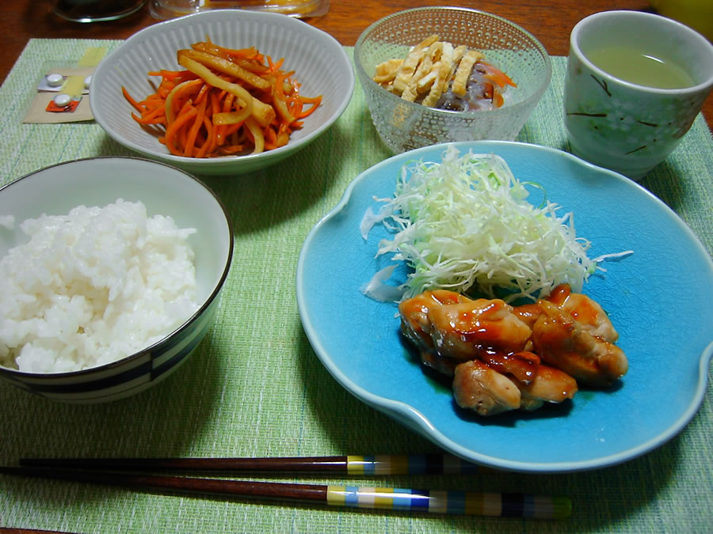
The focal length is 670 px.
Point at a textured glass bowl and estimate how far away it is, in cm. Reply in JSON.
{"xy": [455, 31], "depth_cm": 44.7}
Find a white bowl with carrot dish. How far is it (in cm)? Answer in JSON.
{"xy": [223, 90], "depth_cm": 38.7}
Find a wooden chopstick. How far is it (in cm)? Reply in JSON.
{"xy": [283, 463], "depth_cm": 28.8}
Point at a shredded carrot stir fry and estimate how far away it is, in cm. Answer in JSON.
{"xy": [223, 103], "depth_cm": 38.8}
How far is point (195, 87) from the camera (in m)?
0.390
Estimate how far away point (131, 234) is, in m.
0.304
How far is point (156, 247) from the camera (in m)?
0.318
